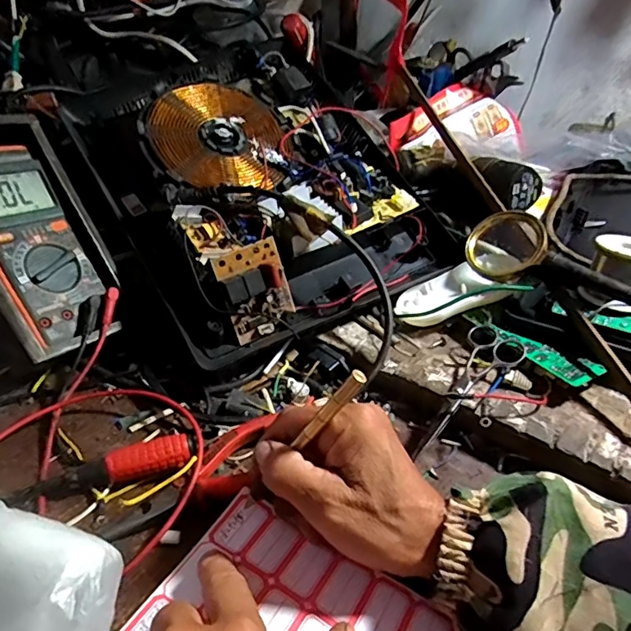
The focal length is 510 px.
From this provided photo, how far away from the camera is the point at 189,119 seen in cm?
51.0

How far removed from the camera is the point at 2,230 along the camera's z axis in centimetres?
40.7

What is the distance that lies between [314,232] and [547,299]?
0.21m

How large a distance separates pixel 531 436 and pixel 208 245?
0.29 m

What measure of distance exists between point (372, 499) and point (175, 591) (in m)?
0.12

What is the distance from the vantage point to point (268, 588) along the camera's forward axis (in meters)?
0.28

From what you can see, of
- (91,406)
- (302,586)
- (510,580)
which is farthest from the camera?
(91,406)

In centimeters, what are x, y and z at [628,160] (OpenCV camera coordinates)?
(37.1, -18.3, 61.6)

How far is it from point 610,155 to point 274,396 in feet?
1.61

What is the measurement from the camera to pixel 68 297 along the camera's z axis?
423 millimetres

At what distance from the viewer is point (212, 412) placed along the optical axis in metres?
0.40

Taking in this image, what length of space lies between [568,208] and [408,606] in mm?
462

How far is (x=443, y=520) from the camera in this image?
0.27 metres

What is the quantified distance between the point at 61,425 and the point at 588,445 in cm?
38.1

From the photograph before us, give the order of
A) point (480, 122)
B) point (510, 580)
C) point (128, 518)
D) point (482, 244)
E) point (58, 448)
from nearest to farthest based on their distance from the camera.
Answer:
point (510, 580) < point (128, 518) < point (58, 448) < point (482, 244) < point (480, 122)

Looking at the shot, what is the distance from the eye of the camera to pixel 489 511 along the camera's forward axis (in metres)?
0.28

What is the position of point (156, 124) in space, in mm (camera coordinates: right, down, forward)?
(-152, -183, 495)

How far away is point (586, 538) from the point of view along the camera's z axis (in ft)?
0.85

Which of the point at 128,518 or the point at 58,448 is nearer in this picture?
the point at 128,518

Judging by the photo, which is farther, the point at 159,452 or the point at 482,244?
the point at 482,244

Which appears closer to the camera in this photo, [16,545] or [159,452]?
[16,545]

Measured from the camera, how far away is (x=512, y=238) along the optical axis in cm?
46.3

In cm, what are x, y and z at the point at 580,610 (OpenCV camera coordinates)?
(12.8, 14.2, 24.6)
